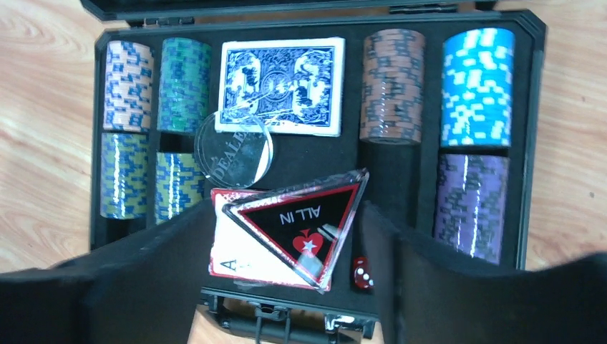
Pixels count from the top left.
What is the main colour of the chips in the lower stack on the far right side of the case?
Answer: The chips in that stack are mainly purple.
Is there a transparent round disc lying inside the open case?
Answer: Yes, there is.
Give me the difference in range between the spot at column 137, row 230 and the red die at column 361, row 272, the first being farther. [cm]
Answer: 6.2 cm
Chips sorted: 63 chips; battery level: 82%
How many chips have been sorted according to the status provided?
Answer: According to the status, 63 chips have been sorted.
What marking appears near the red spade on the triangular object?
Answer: The words "ALL IN" are printed on it in white.
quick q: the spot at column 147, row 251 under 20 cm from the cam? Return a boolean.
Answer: true
